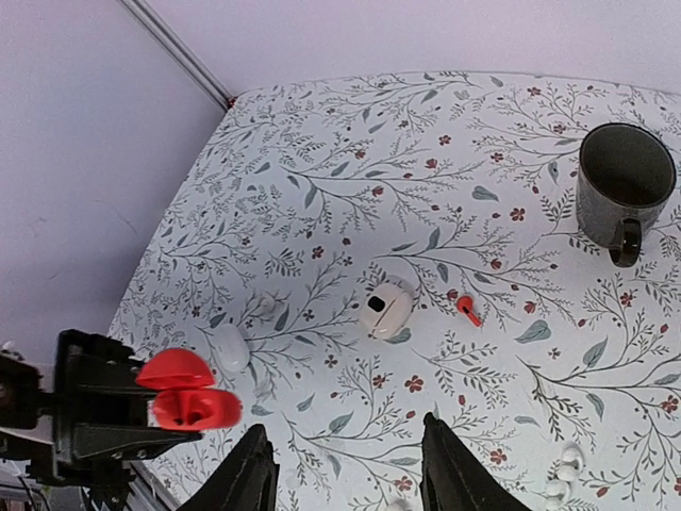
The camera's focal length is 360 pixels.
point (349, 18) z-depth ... 46 centimetres
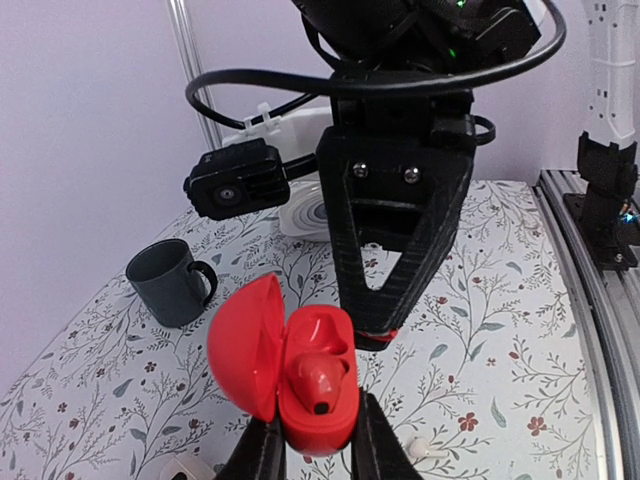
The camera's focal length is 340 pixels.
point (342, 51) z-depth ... 19 centimetres
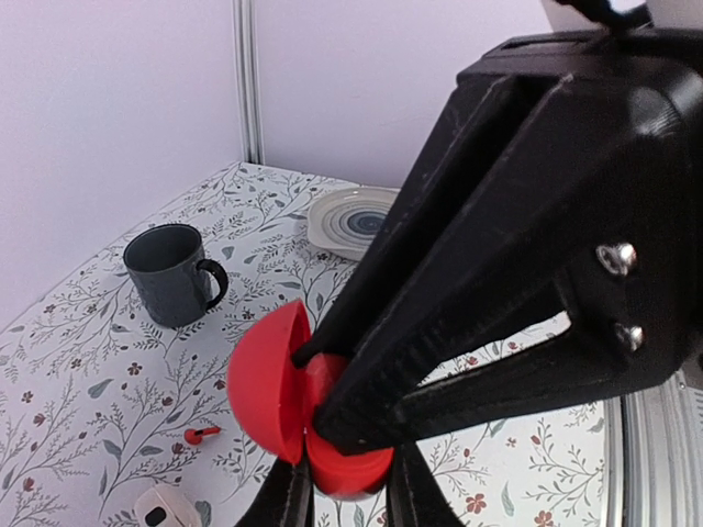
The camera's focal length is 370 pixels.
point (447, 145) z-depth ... 7 centimetres
